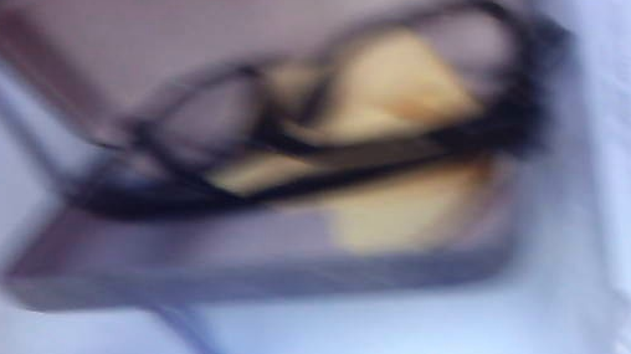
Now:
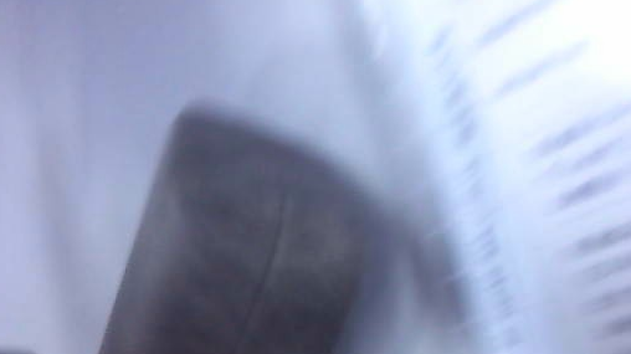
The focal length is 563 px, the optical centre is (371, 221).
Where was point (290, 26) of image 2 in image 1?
out of view
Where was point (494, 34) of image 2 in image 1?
out of view
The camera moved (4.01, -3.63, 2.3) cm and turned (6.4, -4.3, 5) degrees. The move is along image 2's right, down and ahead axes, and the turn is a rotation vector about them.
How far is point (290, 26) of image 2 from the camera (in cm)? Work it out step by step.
In image 1: out of view, so can't triangulate
Estimated depth ~ 14.1 cm
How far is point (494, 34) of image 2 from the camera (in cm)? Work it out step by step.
In image 1: out of view, so can't triangulate
Estimated depth ~ 11.0 cm
